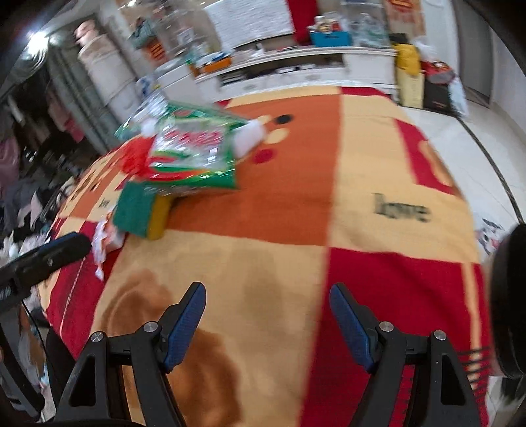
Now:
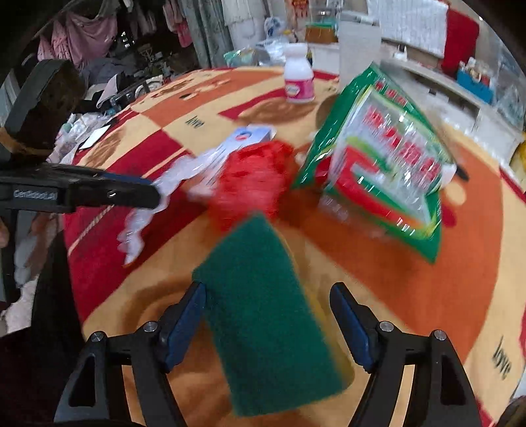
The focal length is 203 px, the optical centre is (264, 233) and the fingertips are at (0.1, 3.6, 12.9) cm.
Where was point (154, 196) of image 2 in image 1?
[86, 244]
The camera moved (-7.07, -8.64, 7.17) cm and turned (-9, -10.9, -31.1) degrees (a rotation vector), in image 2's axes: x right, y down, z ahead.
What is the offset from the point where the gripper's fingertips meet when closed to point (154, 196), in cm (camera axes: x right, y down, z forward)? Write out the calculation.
Match in image 1: (86, 244)
Lens distortion: too large to triangulate
Depth by eye ≈ 12.9 cm
Right of the camera ≈ -8.0 cm
Down from the camera ≈ -2.6 cm
Offset = (right, down, depth) - fingertips = (-8.0, -2.6, 12.9) - (0.1, 3.6, 12.9) = (-8.1, -6.2, 0.0) cm
Is that point where the fingertips would close? no
